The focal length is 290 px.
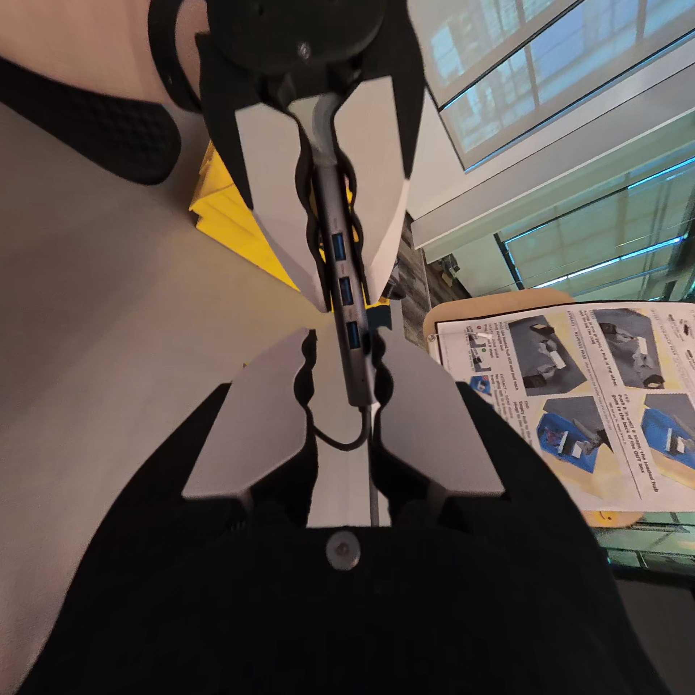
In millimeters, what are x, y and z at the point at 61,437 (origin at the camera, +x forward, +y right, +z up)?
(216, -212, -67)

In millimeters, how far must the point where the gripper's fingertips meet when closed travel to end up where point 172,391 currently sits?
224

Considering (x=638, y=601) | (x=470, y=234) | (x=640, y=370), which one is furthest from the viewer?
(x=470, y=234)

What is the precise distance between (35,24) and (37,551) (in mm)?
356

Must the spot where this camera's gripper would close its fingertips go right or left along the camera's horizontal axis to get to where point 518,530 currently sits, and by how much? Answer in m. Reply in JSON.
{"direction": "right", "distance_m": 0.034}

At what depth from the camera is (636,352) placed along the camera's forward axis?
416mm

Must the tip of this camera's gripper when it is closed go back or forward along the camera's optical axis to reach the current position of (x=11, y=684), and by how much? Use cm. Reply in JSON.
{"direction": "forward", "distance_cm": 2.7}

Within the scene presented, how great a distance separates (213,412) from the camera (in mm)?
83

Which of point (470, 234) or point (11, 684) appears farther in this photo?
point (470, 234)

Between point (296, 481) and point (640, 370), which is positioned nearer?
point (296, 481)

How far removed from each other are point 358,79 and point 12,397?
0.291m

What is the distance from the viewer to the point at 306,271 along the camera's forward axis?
0.130 m

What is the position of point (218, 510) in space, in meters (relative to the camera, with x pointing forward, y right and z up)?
(0.060, -0.027, -0.034)

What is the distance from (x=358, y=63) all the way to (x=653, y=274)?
683.0 cm

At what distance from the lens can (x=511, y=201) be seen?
288.4cm

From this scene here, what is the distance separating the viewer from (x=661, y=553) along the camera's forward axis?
4130 millimetres

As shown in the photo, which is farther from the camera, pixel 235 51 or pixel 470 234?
pixel 470 234

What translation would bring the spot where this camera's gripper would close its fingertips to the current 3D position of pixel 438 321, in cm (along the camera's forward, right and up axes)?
(36.4, 16.0, 3.8)

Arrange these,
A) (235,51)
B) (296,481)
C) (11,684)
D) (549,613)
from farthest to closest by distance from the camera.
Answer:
(11,684) > (235,51) > (296,481) > (549,613)

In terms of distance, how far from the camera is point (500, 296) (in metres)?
0.498

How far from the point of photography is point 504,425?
0.260 feet

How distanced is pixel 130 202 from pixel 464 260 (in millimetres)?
4576

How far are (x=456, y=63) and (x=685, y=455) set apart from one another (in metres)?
3.092

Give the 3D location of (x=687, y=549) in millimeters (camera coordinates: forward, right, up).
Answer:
(3985, 4653, -2763)

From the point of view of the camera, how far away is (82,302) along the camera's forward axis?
248 mm

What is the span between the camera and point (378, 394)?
0.356ft

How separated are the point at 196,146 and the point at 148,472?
18.21 inches
